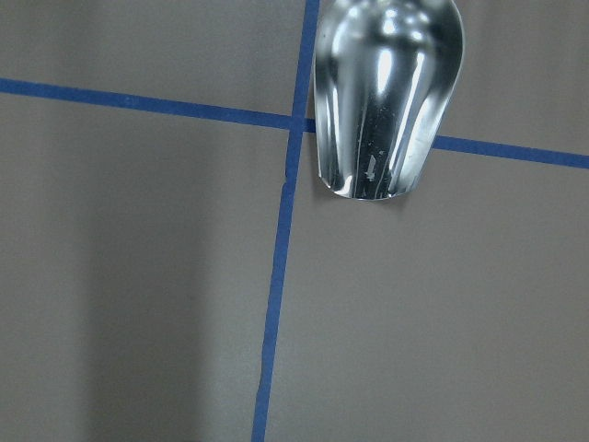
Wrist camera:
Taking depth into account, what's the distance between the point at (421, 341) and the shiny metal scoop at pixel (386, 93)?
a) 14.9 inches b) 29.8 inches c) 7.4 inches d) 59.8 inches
c
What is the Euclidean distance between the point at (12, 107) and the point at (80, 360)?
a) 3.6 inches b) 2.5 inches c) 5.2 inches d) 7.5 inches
d
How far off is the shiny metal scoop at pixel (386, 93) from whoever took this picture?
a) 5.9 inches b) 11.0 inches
b
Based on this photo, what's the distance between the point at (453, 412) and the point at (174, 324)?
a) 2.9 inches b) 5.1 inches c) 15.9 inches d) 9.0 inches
d
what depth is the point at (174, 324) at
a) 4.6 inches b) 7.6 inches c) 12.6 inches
c
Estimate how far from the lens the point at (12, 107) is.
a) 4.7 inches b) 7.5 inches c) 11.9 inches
c
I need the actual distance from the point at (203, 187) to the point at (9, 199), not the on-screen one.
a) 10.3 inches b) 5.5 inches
b
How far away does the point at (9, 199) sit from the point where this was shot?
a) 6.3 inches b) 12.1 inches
b
